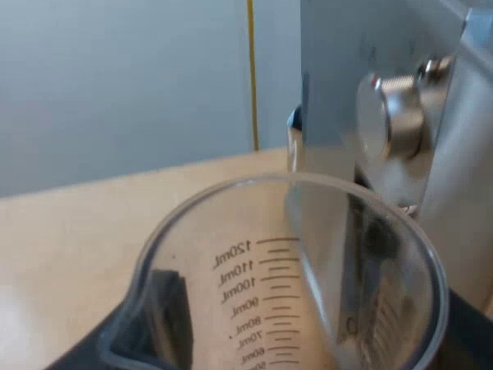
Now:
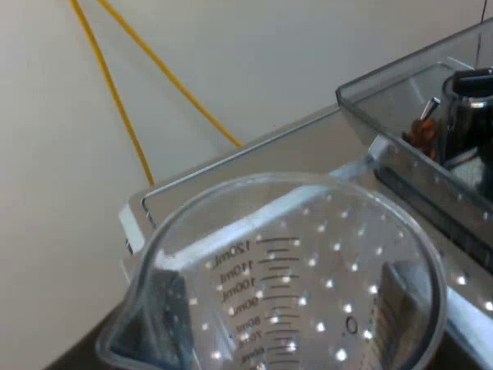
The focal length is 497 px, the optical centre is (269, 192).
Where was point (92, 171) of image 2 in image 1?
[197, 30]
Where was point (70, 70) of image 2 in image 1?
out of view
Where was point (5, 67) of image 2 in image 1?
out of view
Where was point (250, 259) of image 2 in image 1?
moved
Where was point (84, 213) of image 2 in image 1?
[178, 72]
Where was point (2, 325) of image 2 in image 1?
[74, 163]
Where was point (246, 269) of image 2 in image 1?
moved
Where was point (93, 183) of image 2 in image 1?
[195, 43]
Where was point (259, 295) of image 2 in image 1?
moved
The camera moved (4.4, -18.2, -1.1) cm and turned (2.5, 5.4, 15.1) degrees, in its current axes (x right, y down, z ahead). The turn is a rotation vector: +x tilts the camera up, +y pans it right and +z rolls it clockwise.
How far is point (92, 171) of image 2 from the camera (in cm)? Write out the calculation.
Same point in image 1: (197, 30)
Lens distortion: small
Without the rotation = (197, 30) rotated by (-2.5, -5.4, -15.1) degrees = (112, 81)
Shift in y = 81 - 171 = -90 px
Pixels from centre = 81 - 192 = -111 px
Depth = (focal length * move down - pixels from centre * move ahead) / shift = (497 * (-18.2) - (-111) * (-1.1)) / (-90) = (-9045.4 - 122.1) / (-90) = -9167.5 / (-90) = 101.9 cm
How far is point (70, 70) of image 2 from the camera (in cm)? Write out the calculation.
Same point in image 1: out of view, so can't triangulate
Depth by eye: about 88.8 cm
